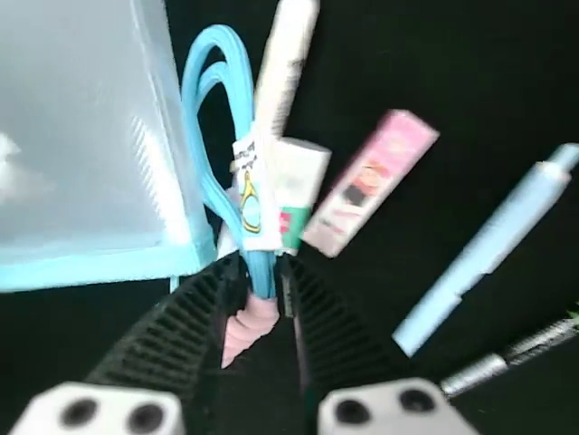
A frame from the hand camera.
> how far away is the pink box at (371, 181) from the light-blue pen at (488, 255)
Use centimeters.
about 6.5 cm
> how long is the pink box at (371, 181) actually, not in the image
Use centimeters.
about 6.2 cm
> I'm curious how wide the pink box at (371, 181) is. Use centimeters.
about 1.8 cm
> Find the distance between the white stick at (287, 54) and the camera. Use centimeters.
about 15.2 cm
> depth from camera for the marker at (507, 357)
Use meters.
about 0.189 m
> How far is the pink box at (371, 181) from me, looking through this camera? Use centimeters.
about 15.4 cm
